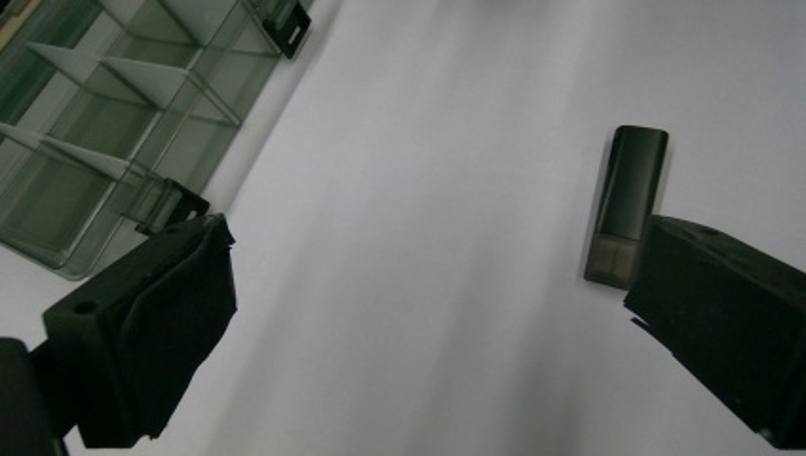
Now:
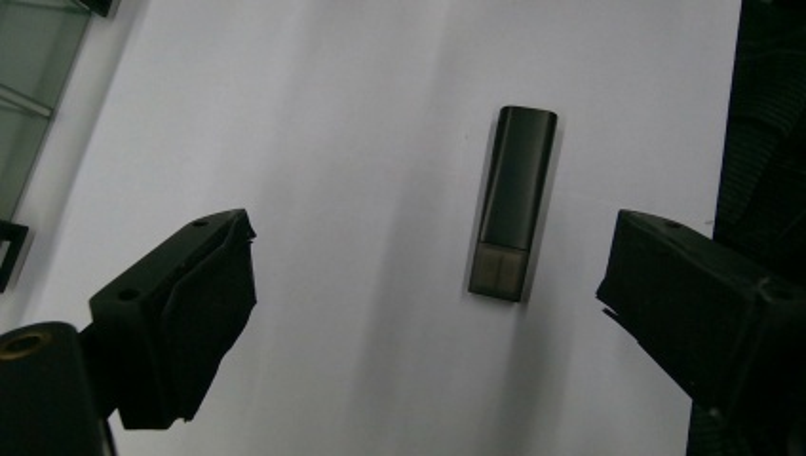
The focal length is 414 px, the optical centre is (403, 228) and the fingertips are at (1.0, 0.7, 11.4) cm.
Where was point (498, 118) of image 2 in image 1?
[614, 137]
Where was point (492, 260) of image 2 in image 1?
[608, 249]
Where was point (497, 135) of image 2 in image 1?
[612, 149]
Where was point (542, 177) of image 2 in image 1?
[655, 183]
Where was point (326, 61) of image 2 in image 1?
[461, 93]
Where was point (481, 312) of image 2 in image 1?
[596, 297]
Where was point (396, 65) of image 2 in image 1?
[522, 96]
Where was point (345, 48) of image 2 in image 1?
[478, 83]
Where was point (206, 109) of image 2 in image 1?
[359, 124]
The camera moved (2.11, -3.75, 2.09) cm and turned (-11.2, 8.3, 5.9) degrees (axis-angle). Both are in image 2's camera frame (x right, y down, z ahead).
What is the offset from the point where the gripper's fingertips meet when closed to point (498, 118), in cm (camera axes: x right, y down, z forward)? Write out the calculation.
In image 1: (614, 137)
Lens distortion: small
With the camera's turn undone = (614, 137) rotated by (11.2, -8.3, -5.9) degrees = (540, 37)
Shift in y = 37 - 118 = -81 px
Pixels from centre = 37 - 228 = -191 px
Depth = (focal length * move down - pixels from centre * move ahead) / shift = (414 * (-3.75) - (-191) * 2.09) / (-81) = (-1552.5 - (-399.19)) / (-81) = -1153.31 / (-81) = 14.2 cm
Right of the camera = (x - centre x) * depth / focal length = (498 - 403) * 14.2 / 414 = 3.3 cm
Down from the camera = (y - centre y) * depth / focal length = (118 - 228) * 14.2 / 414 = -3.8 cm
From the fingertips = (right, down, depth) - fingertips = (3.3, -3.8, 14.2) - (1.0, 0.7, 11.4) = (2.3, -4.5, 2.8) cm
Between the fingers? no
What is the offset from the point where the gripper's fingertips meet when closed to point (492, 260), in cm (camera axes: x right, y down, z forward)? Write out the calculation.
In image 1: (608, 249)
Lens distortion: small
With the camera's turn undone = (608, 249) rotated by (11.2, -8.3, -5.9) degrees = (537, 151)
Shift in y = 151 - 260 = -109 px
Pixels from centre = 151 - 228 = -77 px
Depth = (focal length * move down - pixels from centre * move ahead) / shift = (414 * (-3.75) - (-77) * 2.09) / (-109) = (-1552.5 - (-160.93)) / (-109) = -1391.57 / (-109) = 12.8 cm
Right of the camera = (x - centre x) * depth / focal length = (492 - 403) * 12.8 / 414 = 2.8 cm
Down from the camera = (y - centre y) * depth / focal length = (260 - 228) * 12.8 / 414 = 1.0 cm
From the fingertips = (right, down, depth) - fingertips = (2.8, 1.0, 12.8) - (1.0, 0.7, 11.4) = (1.8, 0.3, 1.4) cm
Between the fingers? maybe
